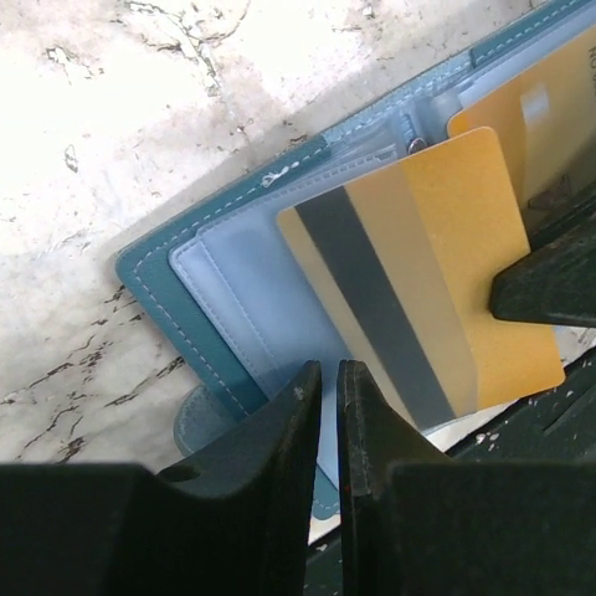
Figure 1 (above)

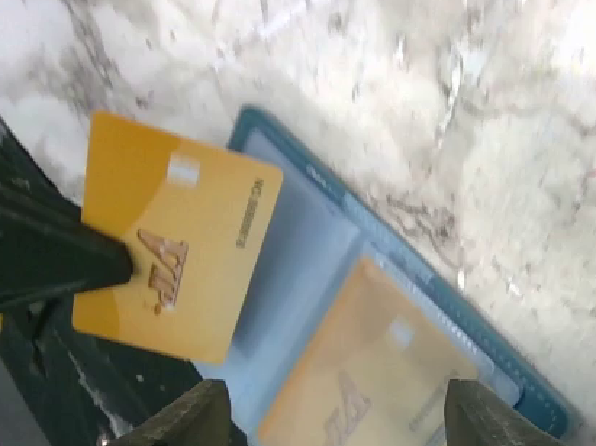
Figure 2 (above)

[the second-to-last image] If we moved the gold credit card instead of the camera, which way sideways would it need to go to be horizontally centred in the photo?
left
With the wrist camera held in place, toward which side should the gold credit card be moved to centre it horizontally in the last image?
right
